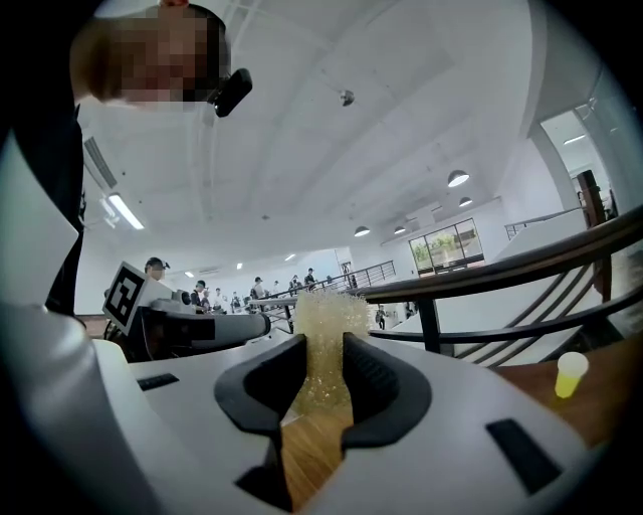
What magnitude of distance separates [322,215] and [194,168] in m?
3.740

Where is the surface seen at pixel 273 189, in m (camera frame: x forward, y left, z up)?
(3.426, 1.231, 1.711)

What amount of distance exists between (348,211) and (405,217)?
262.9 cm

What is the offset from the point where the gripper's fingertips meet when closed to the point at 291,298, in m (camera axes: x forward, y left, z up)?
(1.297, 0.299, -0.318)

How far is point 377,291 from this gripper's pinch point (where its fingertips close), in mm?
589

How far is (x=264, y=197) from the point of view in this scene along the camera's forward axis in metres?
3.590

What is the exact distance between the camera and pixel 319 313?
0.109m

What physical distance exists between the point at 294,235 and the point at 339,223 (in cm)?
164.2

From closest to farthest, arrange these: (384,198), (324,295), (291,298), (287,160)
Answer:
(324,295) → (291,298) → (287,160) → (384,198)

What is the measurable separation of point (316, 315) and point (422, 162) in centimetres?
482.4

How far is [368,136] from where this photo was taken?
255.2cm

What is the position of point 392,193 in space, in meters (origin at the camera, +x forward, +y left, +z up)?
(4.472, -2.225, 2.142)

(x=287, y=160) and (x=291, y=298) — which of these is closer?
(x=291, y=298)

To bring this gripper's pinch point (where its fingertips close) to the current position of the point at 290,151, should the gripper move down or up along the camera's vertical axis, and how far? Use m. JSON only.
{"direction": "up", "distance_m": 2.182}

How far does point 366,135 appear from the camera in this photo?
252.8 cm

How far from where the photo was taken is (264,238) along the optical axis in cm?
426.9

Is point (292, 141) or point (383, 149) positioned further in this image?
point (383, 149)

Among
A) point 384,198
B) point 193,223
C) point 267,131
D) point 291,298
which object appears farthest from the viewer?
point 384,198

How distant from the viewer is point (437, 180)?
3.827 m

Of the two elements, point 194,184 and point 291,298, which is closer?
point 291,298

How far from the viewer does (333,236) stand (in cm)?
519.0

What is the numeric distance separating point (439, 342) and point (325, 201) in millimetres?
4472

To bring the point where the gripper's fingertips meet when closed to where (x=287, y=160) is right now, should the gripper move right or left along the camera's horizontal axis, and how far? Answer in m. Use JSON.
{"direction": "left", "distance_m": 0.743}

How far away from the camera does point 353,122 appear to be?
2228mm

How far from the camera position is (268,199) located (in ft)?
12.140

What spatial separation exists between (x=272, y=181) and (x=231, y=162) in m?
1.031

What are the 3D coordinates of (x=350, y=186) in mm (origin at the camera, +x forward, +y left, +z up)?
(3982, -733, 2042)
